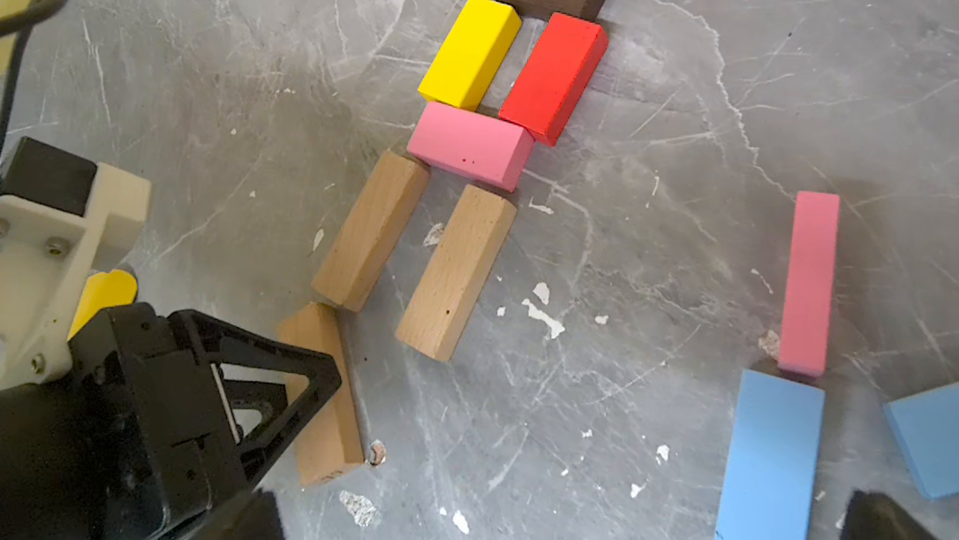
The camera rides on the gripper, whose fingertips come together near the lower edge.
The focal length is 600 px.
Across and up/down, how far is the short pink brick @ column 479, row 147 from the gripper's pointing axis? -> left: 3.5 cm, down: 2.8 cm
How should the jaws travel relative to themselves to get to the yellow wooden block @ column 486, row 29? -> left: 3.5 cm, up: 1.4 cm, forward: 25.7 cm
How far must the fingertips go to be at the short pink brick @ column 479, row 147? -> 21.2 cm
